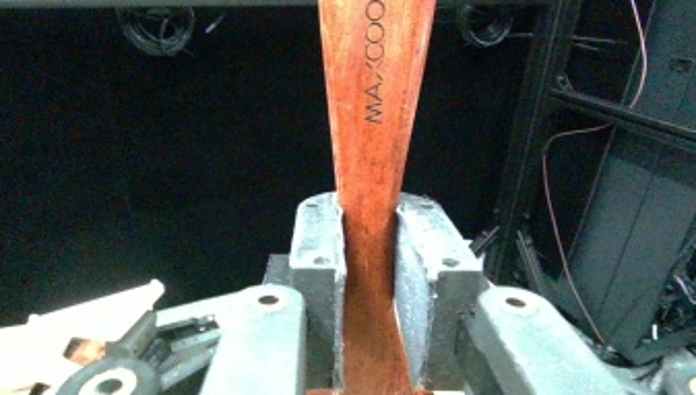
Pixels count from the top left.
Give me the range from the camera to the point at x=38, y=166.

approx. 895 mm

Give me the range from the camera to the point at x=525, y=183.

approx. 1376 mm

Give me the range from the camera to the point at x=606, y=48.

approx. 1198 mm

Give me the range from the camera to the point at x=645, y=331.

approx. 1283 mm

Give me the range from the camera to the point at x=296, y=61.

approx. 1030 mm

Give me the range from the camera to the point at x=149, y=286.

approx. 349 mm

